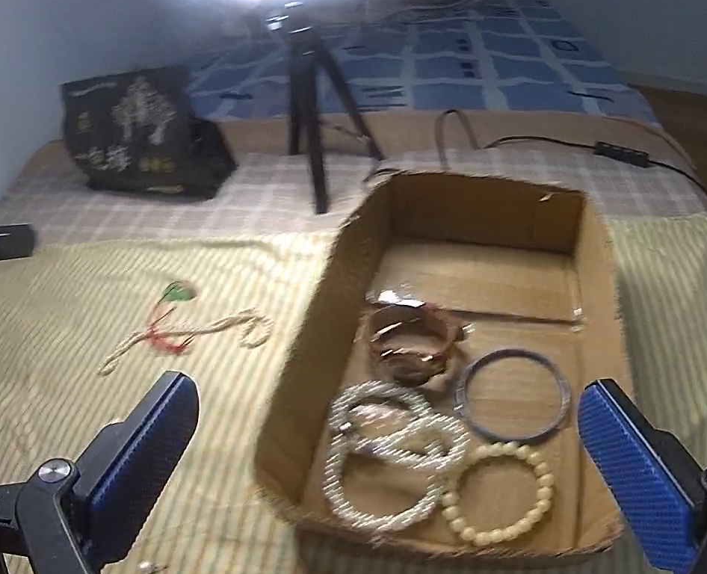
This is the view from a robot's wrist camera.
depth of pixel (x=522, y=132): 507 mm
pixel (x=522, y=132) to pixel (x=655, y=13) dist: 1376 mm
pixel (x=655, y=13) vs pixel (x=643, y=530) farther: pixel (x=655, y=13)
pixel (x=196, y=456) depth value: 266 mm
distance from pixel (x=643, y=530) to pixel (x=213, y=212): 454 mm
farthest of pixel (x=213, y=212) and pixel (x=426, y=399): pixel (x=213, y=212)
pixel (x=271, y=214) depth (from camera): 442 mm
